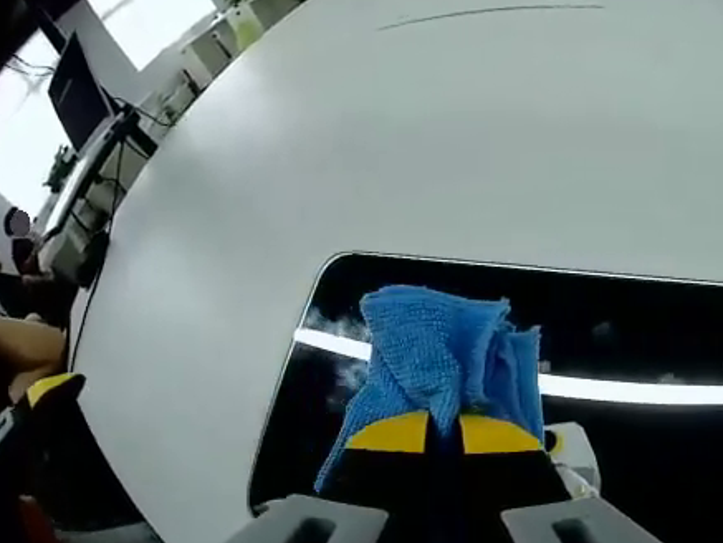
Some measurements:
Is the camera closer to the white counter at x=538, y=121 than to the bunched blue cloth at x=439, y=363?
no
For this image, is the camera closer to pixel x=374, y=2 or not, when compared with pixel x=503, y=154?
no
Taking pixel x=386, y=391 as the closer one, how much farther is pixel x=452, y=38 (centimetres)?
18.1 cm
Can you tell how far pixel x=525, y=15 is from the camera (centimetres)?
27.8 cm
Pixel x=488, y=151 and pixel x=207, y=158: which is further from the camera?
pixel x=207, y=158
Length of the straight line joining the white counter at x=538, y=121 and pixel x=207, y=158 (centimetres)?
38.8 cm
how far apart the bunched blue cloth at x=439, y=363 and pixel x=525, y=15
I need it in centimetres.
38.8 cm
